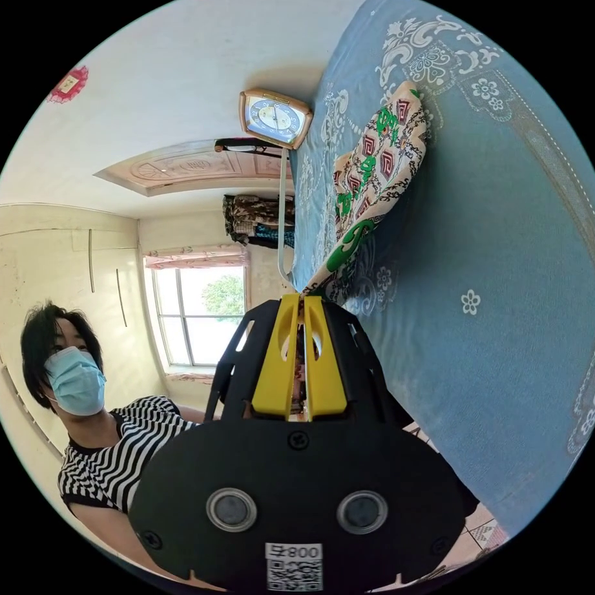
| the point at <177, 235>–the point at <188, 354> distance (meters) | 2.8 |
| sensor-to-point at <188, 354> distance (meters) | 3.9 |
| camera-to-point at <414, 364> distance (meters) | 0.2 |
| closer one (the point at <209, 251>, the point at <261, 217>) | point at <261, 217> |
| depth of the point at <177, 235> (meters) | 3.2 |
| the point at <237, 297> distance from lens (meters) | 3.8 |
